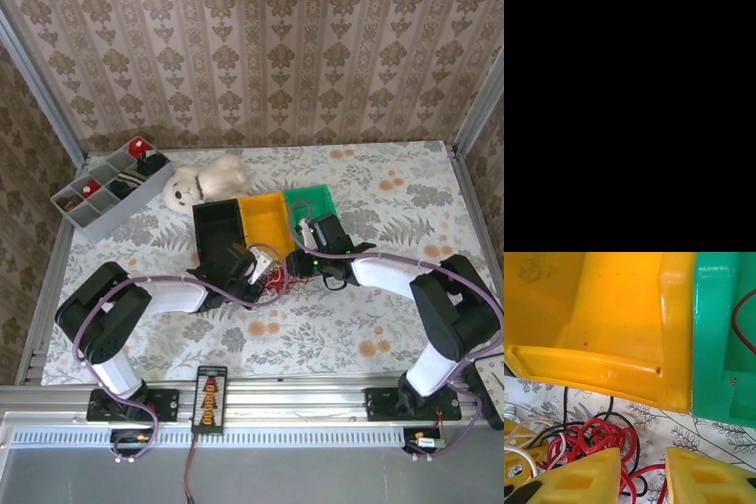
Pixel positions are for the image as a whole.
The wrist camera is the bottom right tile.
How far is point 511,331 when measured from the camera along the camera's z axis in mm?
127

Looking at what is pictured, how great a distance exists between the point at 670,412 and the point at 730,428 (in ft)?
0.120

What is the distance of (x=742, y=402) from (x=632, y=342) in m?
0.085

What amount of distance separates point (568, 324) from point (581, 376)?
0.066 metres

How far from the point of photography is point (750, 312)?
4.42 inches

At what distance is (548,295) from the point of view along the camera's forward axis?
5.77 inches

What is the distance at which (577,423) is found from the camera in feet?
0.515

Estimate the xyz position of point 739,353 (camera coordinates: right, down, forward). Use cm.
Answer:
(6.1, -1.4, 11.3)

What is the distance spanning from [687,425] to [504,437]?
0.397 ft

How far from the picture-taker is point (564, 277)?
0.512 ft

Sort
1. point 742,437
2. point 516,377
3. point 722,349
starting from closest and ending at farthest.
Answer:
point 722,349 → point 742,437 → point 516,377

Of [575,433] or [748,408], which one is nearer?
[748,408]

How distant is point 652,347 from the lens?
0.452ft

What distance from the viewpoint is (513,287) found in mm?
125

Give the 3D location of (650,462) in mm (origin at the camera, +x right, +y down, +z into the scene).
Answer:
(13, 54, 133)

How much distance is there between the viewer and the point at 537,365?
0.130 m

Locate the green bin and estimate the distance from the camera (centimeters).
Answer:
(713,330), 6.4 centimeters

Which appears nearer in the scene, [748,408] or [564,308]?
[748,408]
